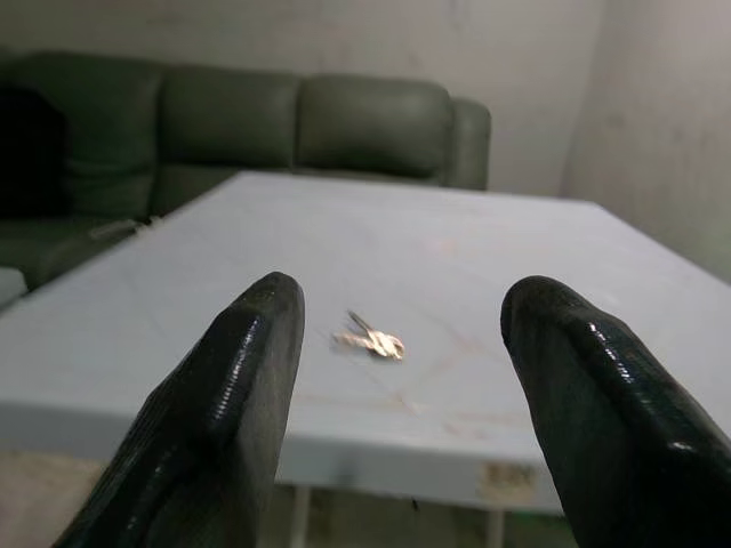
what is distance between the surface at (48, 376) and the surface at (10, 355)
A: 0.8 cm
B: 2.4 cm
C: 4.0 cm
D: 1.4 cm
C
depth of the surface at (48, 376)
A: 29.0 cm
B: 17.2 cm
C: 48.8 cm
A
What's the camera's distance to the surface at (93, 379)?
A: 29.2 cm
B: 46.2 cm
A
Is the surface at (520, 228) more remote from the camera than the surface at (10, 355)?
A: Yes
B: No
A
